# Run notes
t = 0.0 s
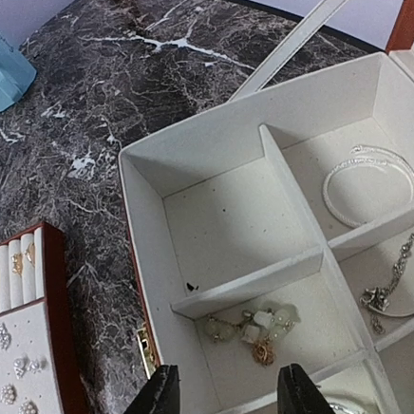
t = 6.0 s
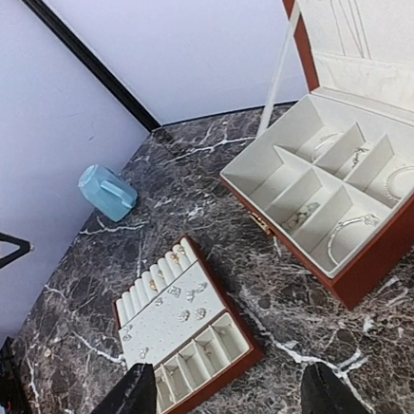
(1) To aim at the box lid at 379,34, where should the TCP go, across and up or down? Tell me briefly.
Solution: Move the gripper 0.149 m right and 0.134 m up.
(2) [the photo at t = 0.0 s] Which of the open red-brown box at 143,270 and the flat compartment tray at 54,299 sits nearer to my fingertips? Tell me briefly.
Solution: Pretty sure it's the open red-brown box.
